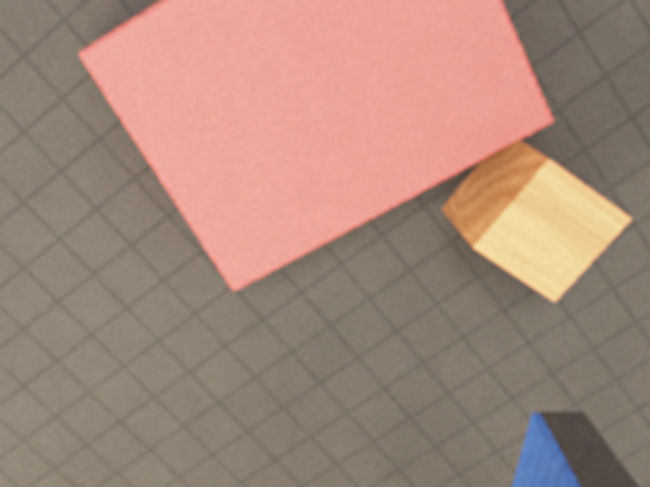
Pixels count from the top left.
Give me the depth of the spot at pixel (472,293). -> 276 mm.
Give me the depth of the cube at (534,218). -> 229 mm.
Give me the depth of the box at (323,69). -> 213 mm.
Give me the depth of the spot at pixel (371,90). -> 218 mm.
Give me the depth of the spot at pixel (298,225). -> 232 mm.
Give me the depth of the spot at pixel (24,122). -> 227 mm.
